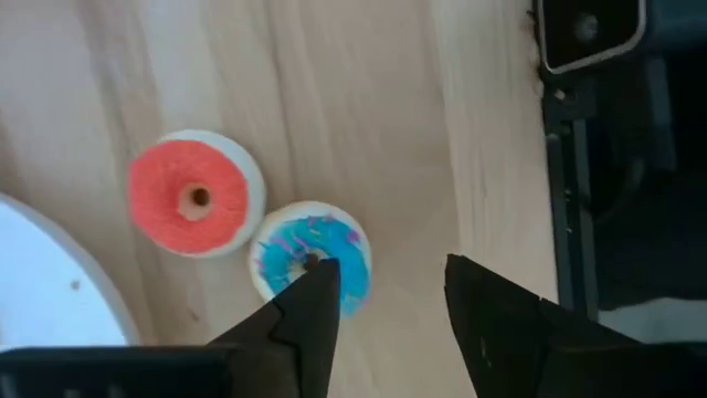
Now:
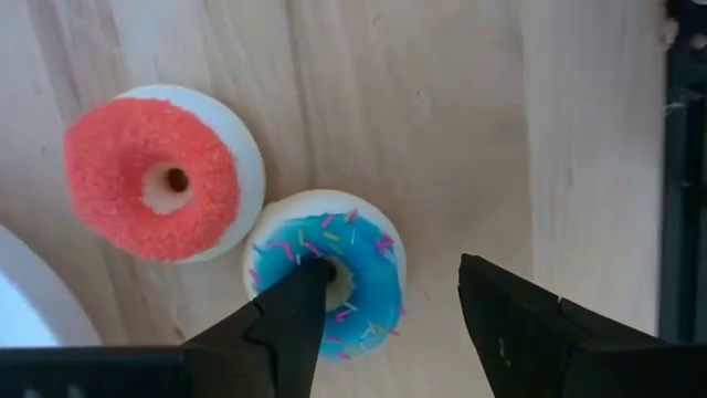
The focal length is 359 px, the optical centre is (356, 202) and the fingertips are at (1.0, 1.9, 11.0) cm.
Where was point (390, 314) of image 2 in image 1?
[360, 287]
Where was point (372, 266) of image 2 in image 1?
[345, 253]
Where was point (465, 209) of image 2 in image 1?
[409, 209]
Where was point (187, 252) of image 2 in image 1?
[209, 246]
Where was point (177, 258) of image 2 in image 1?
[201, 250]
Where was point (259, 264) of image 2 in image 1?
[263, 255]
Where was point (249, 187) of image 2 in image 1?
[254, 199]
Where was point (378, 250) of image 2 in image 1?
[348, 240]
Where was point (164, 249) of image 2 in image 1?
[192, 244]
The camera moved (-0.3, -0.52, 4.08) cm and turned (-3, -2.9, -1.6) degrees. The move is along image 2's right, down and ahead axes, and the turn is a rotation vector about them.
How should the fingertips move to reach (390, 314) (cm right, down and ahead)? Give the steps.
In image 1: (360, 287)
Lens distortion: small
Without the rotation = (360, 287) rotated by (3, 2.9, 1.6) degrees = (376, 268)
Disparity in y = 268 - 314 = -46 px
Pixels from centre = 268 - 202 = 66 px
Depth = (focal length · move down - pixels from centre · move ahead) / disparity = (359 · (-0.52) - 66 · 4.08) / (-46) = (-186.68 - 269.28) / (-46) = -455.96 / (-46) = 9.9 cm
Right of the camera = (x - centre x) · depth / focal length = (390 - 356) · 9.9 / 359 = 0.9 cm
Down from the camera = (y - centre y) · depth / focal length = (314 - 202) · 9.9 / 359 = 3.1 cm
From the fingertips = (right, down, depth) - fingertips = (0.9, 3.1, 9.9) - (1.0, 1.9, 11.0) = (-0.1, 1.2, -1.1) cm
Between the fingers? yes
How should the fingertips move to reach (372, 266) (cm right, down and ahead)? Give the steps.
In image 1: (345, 253)
Lens distortion: small
Without the rotation = (345, 253) rotated by (3, 2.9, 1.6) degrees = (362, 234)
Disparity in y = 234 - 266 = -32 px
Pixels from centre = 234 - 202 = 32 px
Depth = (focal length · move down - pixels from centre · move ahead) / disparity = (359 · (-0.52) - 32 · 4.08) / (-32) = (-186.68 - 130.56) / (-32) = -317.24 / (-32) = 9.9 cm
Right of the camera = (x - centre x) · depth / focal length = (372 - 356) · 9.9 / 359 = 0.4 cm
Down from the camera = (y - centre y) · depth / focal length = (266 - 202) · 9.9 / 359 = 1.8 cm
From the fingertips = (right, down, depth) - fingertips = (0.4, 1.8, 9.9) - (1.0, 1.9, 11.0) = (-0.6, -0.1, -1.1) cm
Between the fingers? yes
